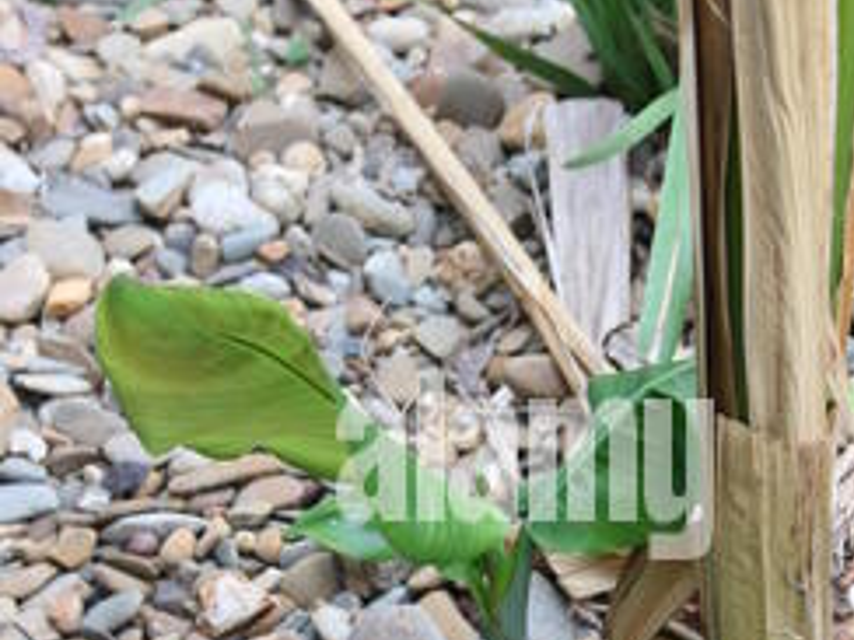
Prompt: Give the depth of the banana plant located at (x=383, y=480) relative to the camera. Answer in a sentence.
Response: The banana plant located at (x=383, y=480) has a depth from the camera of 149.3 centimetres.

